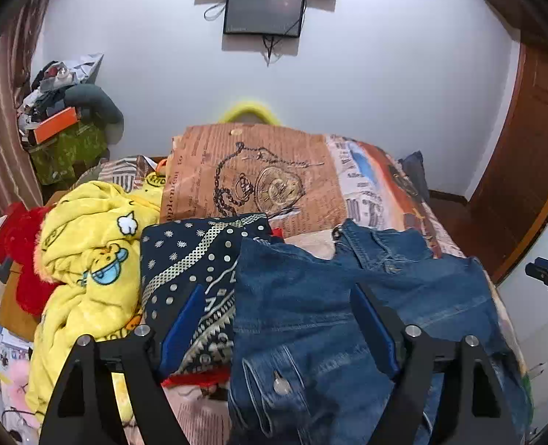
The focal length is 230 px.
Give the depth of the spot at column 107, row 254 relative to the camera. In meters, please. 0.274 m
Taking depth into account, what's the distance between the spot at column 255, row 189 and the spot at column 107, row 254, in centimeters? 32.9 cm
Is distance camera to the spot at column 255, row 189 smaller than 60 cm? yes
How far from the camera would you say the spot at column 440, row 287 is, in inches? 11.1 in
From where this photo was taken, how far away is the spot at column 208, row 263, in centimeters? 25.8 cm
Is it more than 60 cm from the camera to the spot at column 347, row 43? yes
